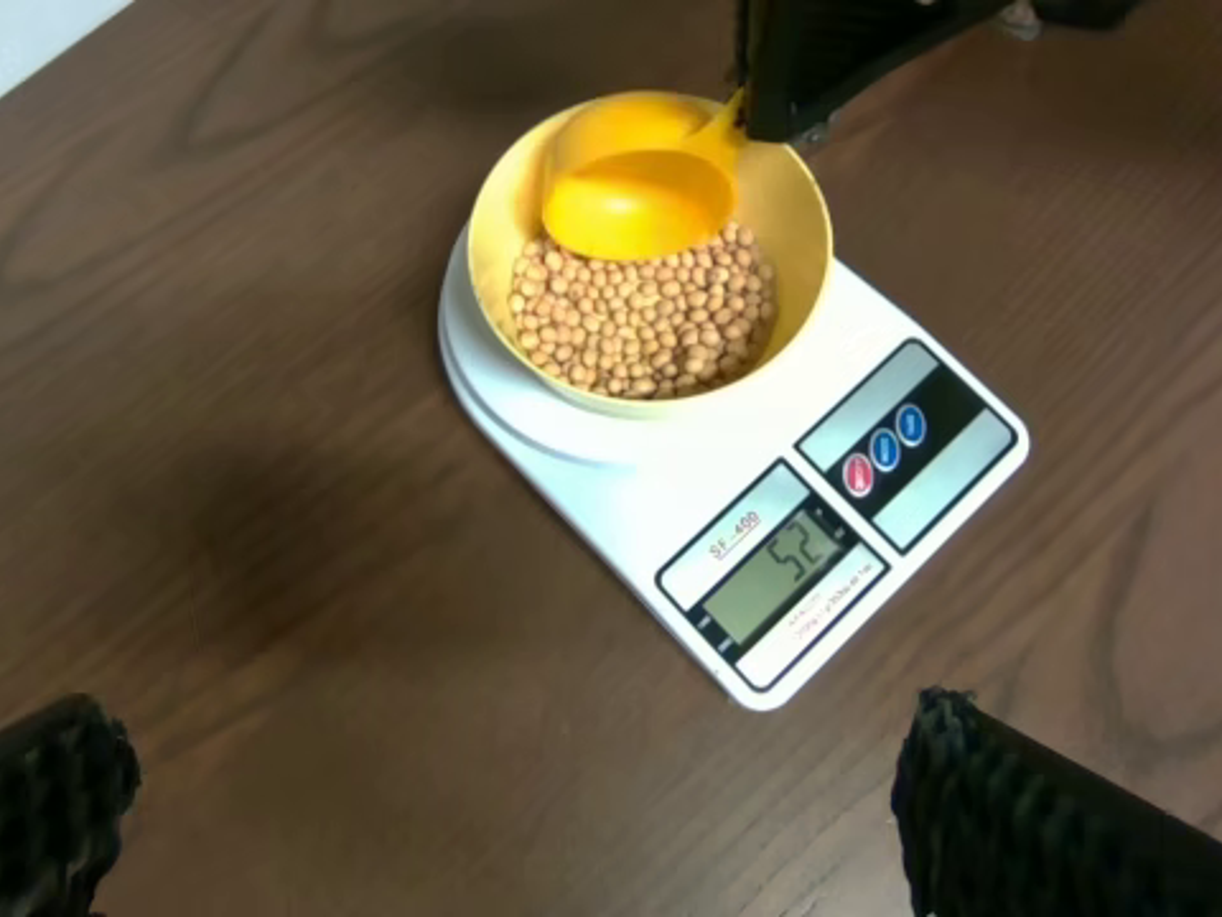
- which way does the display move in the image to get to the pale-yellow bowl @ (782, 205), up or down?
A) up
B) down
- A
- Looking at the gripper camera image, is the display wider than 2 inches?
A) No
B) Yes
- A
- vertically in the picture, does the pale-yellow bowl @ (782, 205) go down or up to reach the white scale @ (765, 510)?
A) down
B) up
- A
